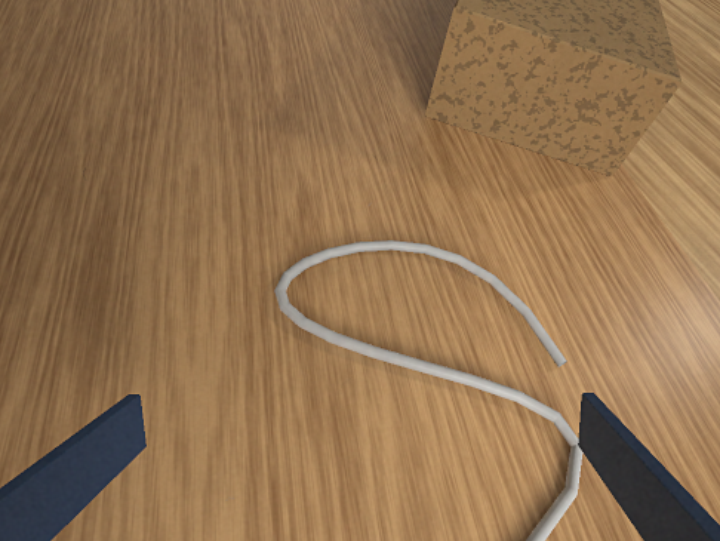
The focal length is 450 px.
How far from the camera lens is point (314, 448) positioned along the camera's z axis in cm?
12.5

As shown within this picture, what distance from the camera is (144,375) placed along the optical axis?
132 millimetres

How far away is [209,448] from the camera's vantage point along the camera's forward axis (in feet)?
0.402

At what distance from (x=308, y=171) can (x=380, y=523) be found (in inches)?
5.20

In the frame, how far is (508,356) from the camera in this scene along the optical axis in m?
0.149

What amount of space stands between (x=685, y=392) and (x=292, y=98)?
0.665 ft

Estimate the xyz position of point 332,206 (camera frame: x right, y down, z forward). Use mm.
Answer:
(-10, -25, 180)

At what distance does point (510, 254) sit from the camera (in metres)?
0.176

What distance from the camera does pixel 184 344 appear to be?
139mm

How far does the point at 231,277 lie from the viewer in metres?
0.155

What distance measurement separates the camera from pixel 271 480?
0.119m

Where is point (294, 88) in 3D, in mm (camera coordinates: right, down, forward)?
(-31, -88, 223)

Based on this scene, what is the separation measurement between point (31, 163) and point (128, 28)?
9.9 cm
